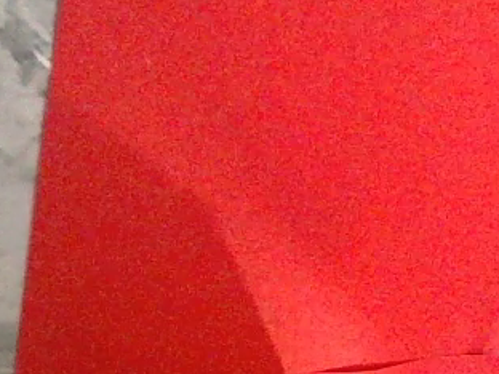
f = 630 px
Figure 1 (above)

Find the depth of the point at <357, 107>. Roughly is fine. 78 mm
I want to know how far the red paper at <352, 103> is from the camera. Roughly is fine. 77 mm
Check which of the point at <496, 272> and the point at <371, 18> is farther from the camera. the point at <496, 272>
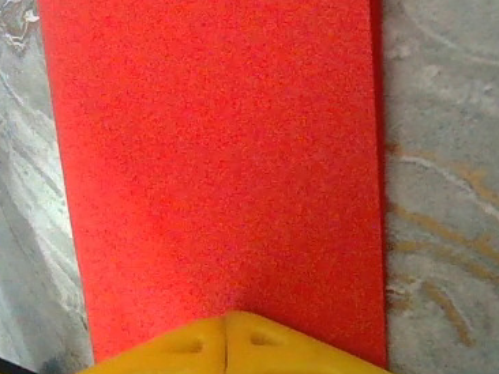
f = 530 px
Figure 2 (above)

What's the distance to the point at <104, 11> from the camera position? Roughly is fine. 111 mm
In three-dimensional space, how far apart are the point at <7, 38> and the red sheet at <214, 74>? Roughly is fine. 108 mm
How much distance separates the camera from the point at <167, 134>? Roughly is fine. 103 mm
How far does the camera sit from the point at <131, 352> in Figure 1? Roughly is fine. 69 mm
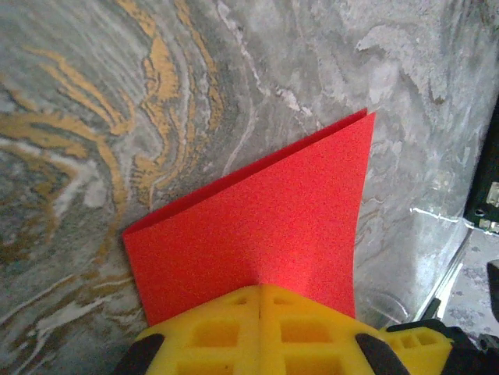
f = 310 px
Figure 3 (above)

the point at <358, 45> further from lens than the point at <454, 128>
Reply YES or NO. NO
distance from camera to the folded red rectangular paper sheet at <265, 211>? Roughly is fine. 83 mm
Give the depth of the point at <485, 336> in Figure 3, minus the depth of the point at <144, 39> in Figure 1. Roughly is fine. 149 mm
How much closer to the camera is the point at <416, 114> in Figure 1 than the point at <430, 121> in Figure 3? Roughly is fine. 87 mm
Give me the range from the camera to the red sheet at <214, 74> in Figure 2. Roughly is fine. 89 mm
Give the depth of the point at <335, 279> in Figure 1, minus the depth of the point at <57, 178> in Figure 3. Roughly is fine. 40 mm
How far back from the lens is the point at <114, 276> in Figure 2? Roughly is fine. 135 mm
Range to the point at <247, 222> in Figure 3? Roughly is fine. 79 mm
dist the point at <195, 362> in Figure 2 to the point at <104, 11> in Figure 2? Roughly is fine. 76 mm
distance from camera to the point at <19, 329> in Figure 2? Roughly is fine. 215 mm
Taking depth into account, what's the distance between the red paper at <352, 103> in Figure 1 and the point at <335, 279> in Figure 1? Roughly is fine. 24 mm
